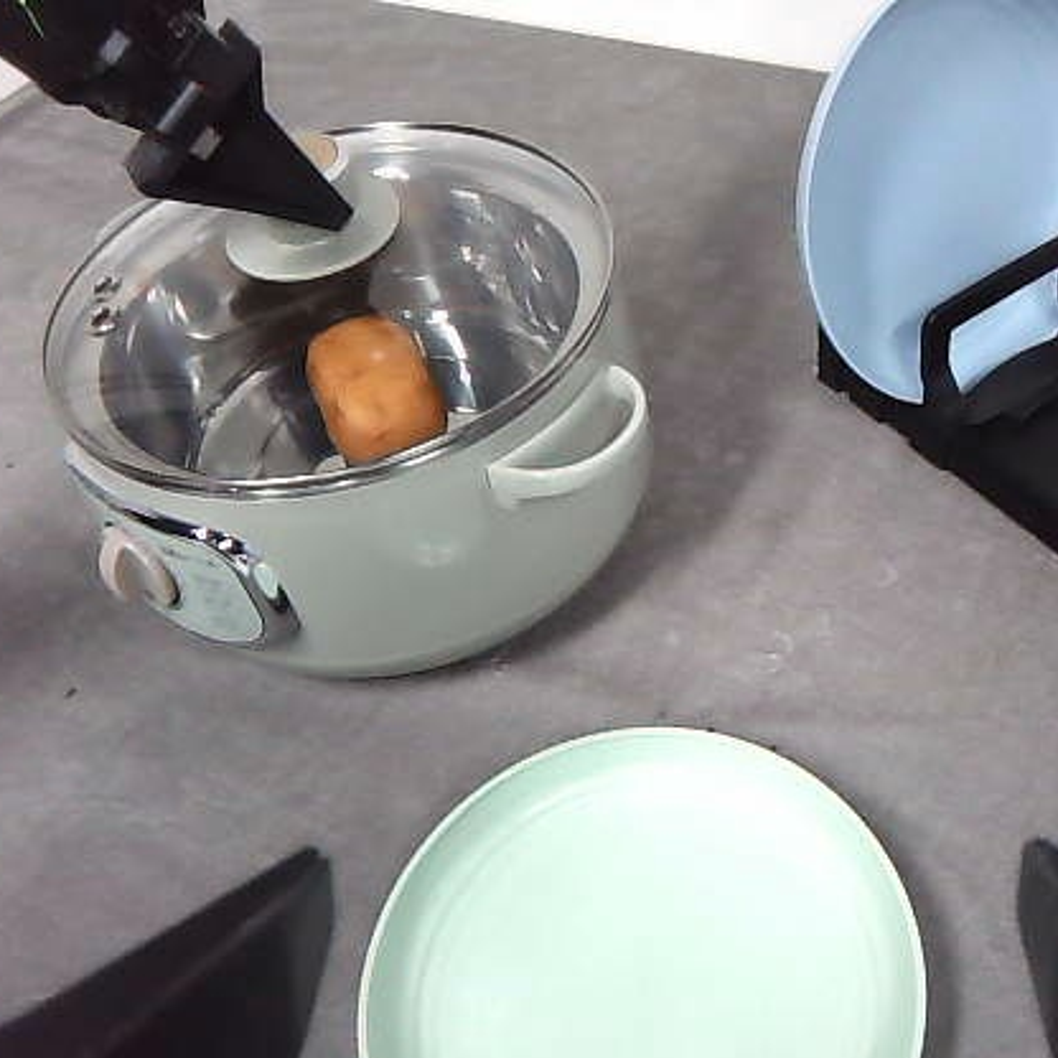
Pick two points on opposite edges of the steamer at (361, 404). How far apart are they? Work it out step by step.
Physical size ~ 22.4 cm
Opposite edges: (71, 477), (616, 341)
Size in the image = sqrt((616 - 71)**2 + (477 - 341)**2) = 562 px
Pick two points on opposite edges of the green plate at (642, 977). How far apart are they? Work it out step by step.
Physical size ~ 20.1 cm
Opposite edges: (362, 974), (924, 974)
Size in the image = 924 - 362 = 562 px
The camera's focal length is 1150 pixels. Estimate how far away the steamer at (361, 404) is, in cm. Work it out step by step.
Distance = focal length * physical size / size in the image = 1150 * 22.4 / 562 = 45.8 cm
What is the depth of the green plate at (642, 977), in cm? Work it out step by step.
Distance = focal length * physical size / size in the image = 1150 * 20.1 / 562 = 41.1 cm
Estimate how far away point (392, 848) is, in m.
0.478
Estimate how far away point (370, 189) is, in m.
0.462
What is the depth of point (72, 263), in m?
0.761
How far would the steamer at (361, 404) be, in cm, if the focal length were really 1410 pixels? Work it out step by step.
Distance = focal length * physical size / size in the image = 1410 * 22.4 / 562 = 56.2 cm
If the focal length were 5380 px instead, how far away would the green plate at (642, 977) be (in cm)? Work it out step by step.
Distance = focal length * physical size / size in the image = 5380 * 20.1 / 562 = 192.4 cm
